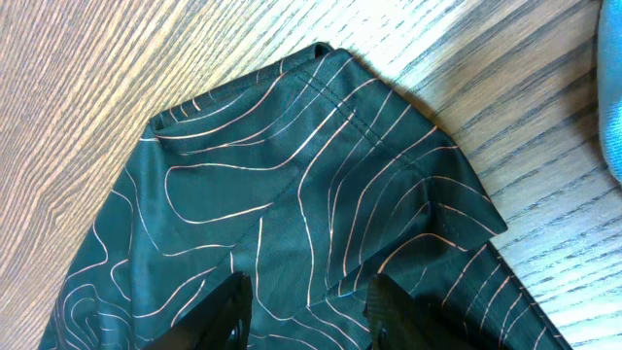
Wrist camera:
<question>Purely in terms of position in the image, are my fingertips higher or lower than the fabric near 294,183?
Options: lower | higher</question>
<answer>lower</answer>
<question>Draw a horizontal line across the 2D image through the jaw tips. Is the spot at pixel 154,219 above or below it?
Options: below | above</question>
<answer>above</answer>
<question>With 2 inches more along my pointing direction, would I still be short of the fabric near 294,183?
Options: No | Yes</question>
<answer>Yes</answer>
